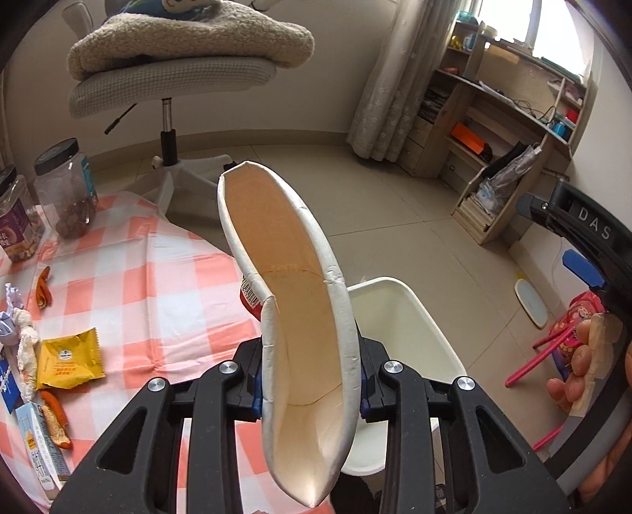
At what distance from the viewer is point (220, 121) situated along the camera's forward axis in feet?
3.337

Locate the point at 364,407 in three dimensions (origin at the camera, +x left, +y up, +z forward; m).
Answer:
(-0.016, -0.043, 0.062)

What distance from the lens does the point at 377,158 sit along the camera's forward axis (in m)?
1.257

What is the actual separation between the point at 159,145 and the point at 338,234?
3.220 ft

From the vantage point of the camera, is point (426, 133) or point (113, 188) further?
point (426, 133)

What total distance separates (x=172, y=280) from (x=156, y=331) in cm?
7.3

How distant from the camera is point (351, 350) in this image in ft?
0.222

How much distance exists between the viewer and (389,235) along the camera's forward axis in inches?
34.94

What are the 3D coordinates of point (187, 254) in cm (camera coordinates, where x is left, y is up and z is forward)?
(17.4, 1.1, 31.3)

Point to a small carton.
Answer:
[40, 447]

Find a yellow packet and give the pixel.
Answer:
(69, 364)

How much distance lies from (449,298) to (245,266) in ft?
2.715

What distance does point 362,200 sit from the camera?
3.316 feet

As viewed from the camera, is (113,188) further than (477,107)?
No

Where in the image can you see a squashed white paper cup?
(292, 277)

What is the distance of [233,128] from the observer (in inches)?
42.38

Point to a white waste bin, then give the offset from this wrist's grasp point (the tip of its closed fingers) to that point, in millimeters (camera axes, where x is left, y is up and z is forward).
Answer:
(427, 324), offset (-171, -58, 191)

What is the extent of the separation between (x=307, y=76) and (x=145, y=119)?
2.746ft

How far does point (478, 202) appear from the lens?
0.996 meters

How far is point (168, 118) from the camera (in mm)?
524

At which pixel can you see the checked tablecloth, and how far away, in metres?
[130, 285], 0.258 metres

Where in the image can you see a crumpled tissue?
[26, 348]

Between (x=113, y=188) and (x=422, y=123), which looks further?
(x=422, y=123)
